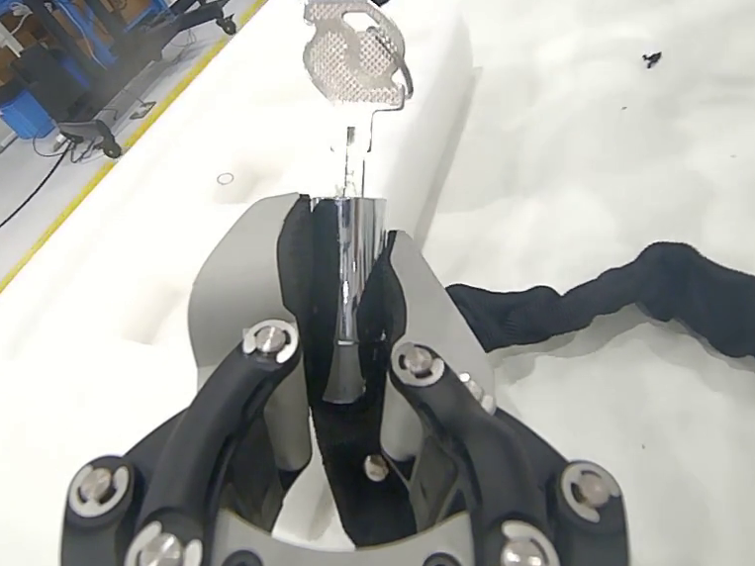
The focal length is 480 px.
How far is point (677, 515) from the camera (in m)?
0.138
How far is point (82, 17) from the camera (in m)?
2.428
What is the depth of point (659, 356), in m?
0.170
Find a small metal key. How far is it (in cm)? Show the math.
Location: (354, 68)
Edge pixels: (327, 99), (411, 82)
Apparent size = sqrt((411 - 327)**2 + (99 - 82)**2) = 86 px
Real size ~ 2.1 cm
Distance from the camera = focal length * real size / apparent size = 480 * 2.1 / 86 = 11.7 cm
